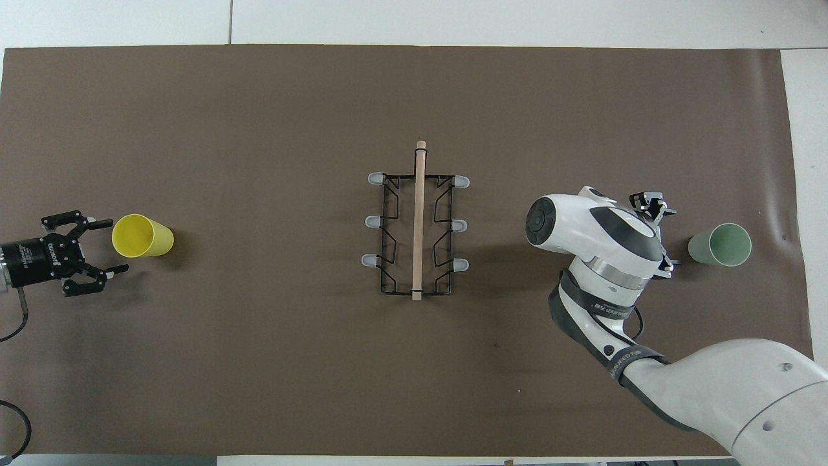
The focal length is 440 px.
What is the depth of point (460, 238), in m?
0.853
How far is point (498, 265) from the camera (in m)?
0.849
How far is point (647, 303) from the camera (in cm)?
84.2
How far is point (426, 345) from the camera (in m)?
0.837
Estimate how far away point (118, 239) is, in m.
0.786
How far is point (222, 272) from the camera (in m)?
0.844
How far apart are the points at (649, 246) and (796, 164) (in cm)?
58.1
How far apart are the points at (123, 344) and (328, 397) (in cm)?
40.0
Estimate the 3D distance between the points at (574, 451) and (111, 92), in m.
1.130
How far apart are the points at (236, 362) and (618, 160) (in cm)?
83.1
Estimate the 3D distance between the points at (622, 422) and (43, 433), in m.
1.063
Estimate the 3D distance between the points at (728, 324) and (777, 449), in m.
0.574
